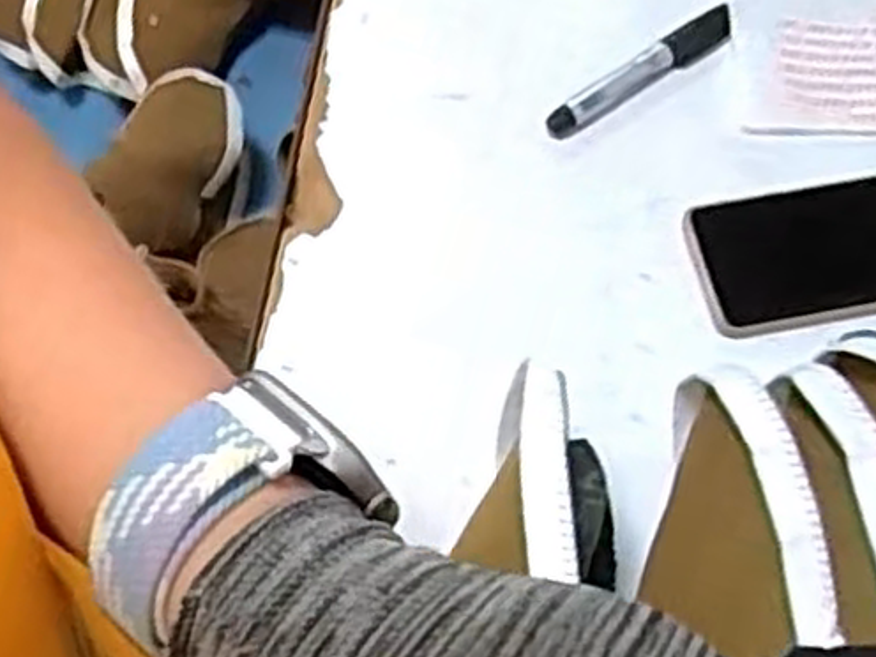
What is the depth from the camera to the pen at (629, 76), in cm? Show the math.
Edges: (545, 129), (731, 17)
Real span across the line of sight ≈ 12.5 cm
Span in the image = sqrt((731 - 545)^2 + (129 - 17)^2) = 217 px
Focal length ≈ 1260 px
Distance from the camera = focal length * real span / span in the image = 1260 * 12.5 / 217 = 72.6 cm
